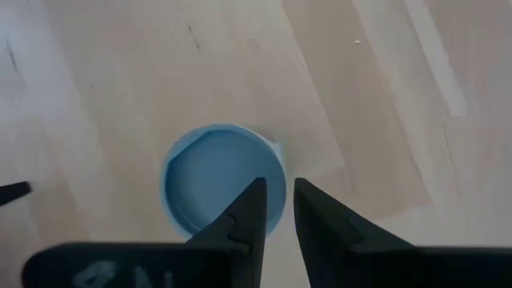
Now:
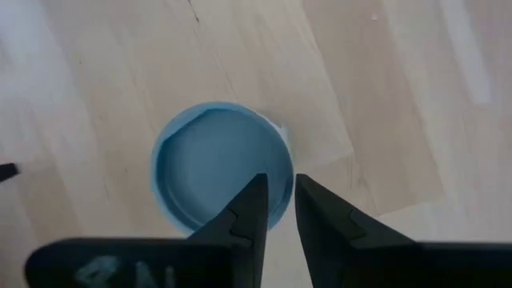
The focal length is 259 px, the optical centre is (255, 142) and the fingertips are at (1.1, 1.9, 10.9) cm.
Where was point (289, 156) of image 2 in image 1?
[282, 170]
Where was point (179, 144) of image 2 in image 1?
[184, 163]
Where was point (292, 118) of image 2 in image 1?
[286, 131]
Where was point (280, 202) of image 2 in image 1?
[277, 209]
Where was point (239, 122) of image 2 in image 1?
[237, 141]
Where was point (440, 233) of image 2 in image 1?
[429, 238]
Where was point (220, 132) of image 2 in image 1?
[221, 150]
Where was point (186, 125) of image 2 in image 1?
[190, 145]
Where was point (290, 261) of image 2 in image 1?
[289, 266]
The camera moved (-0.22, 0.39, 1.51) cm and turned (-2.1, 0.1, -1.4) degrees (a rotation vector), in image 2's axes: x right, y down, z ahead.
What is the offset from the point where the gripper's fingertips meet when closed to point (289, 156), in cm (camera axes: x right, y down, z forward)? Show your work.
Same point in image 1: (282, 170)
Lens distortion: small
Without the rotation = (282, 170) rotated by (2.1, -0.1, 1.4) degrees = (281, 161)
Disparity in x = 281 - 289 = -8 px, too small to triangulate
Depth ≈ 11.9 cm
Right of the camera = (x - centre x) * depth / focal length = (289 - 255) * 11.9 / 259 = 1.6 cm
Down from the camera = (y - centre y) * depth / focal length = (156 - 142) * 11.9 / 259 = 0.6 cm
From the fingertips = (right, down, depth) - fingertips = (1.6, 0.6, 11.9) - (1.1, 1.9, 10.9) = (0.5, -1.3, 1.0) cm
Is that point where the fingertips would close? maybe
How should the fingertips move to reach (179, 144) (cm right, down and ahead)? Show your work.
Same point in image 1: (184, 163)
Lens distortion: small
Without the rotation = (184, 163) rotated by (2.1, -0.1, 1.4) degrees = (183, 152)
Disparity in y = 152 - 144 = 8 px, too small to triangulate
Depth ≈ 12.3 cm
Right of the camera = (x - centre x) * depth / focal length = (179 - 255) * 12.3 / 259 = -3.6 cm
Down from the camera = (y - centre y) * depth / focal length = (144 - 142) * 12.3 / 259 = 0.1 cm
From the fingertips = (right, down, depth) - fingertips = (-3.6, 0.1, 12.3) - (1.1, 1.9, 10.9) = (-4.7, -1.8, 1.4) cm
Is that point where the fingertips would close? no
